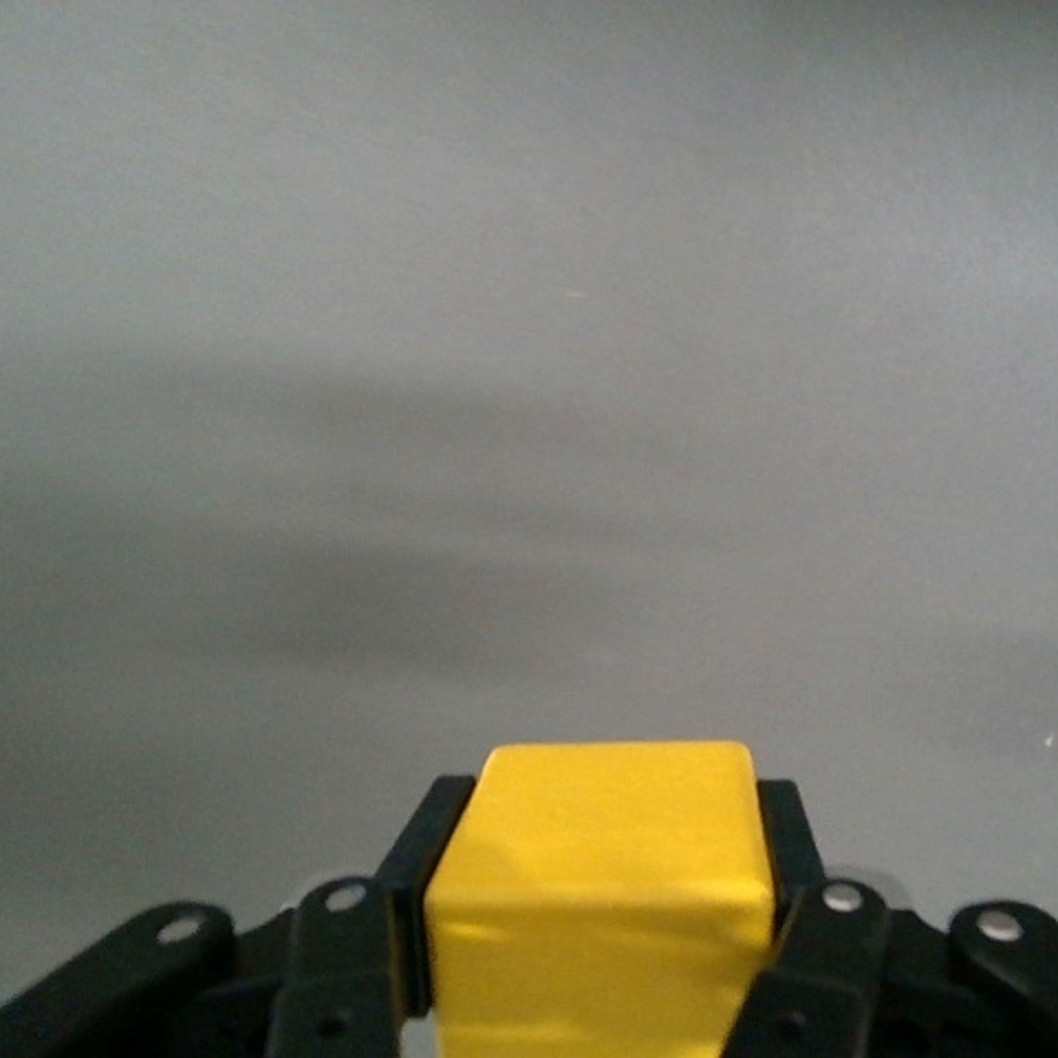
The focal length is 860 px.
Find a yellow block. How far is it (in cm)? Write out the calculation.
Pixel: (600, 898)
Endpoints: (426, 900), (772, 900)
Size in pixels = 772 - 426 = 346 px
Physical size ≈ 4.8 cm
Distance from the camera = focal length · physical size / size in pixels = 860 · 4.8 / 346 = 11.9 cm
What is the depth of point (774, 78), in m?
0.331
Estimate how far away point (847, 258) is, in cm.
35.2
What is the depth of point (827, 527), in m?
0.391
